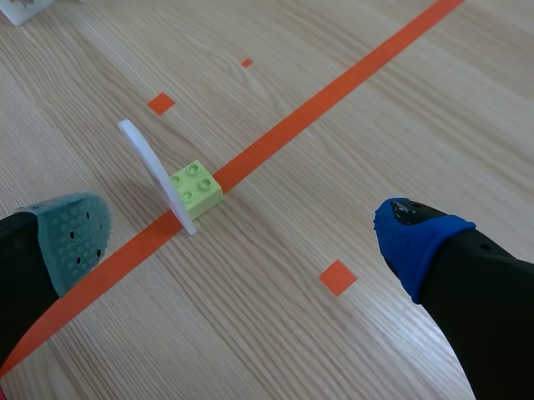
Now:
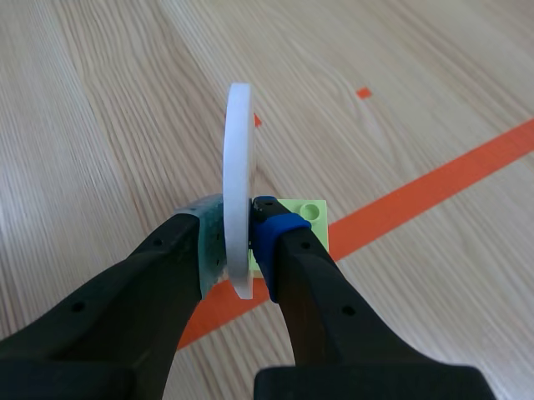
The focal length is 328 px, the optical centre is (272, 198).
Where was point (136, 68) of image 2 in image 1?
[74, 85]
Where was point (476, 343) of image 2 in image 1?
[339, 206]
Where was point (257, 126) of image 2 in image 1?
[172, 106]
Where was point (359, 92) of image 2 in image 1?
[243, 63]
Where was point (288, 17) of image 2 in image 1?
[182, 19]
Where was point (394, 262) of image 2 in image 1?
[280, 171]
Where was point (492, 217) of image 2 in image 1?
[345, 126]
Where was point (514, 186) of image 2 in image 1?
[359, 102]
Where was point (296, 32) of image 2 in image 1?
[190, 29]
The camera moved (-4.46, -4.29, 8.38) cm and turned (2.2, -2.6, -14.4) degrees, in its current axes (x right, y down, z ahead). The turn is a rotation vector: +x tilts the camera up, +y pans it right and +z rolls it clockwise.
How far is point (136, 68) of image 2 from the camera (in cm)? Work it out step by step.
Same point in image 1: (74, 85)
Lens distortion: small
Corrected for the turn = (74, 85) rotated by (-2.2, 2.6, 14.4) degrees = (127, 59)
Shift in x = 127 − 136 = -9 px, too small to triangulate
Depth by eye ≈ 23.6 cm
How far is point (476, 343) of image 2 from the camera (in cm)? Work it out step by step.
Same point in image 1: (339, 206)
Lens distortion: small
Corrected for the turn = (339, 206) rotated by (-2.2, 2.6, 14.4) degrees = (349, 237)
Shift in x = 349 − 476 = -127 px
Pixels from centre = 349 − 272 = 77 px
Depth = (focal length × move right − pixels from centre × move ahead) ÷ shift = (328 × (-4.46) − 77 × 8.38) ÷ (-127) = (-1462.88 − 645.26) ÷ (-127) = -2108.14 ÷ (-127) = 16.6 cm
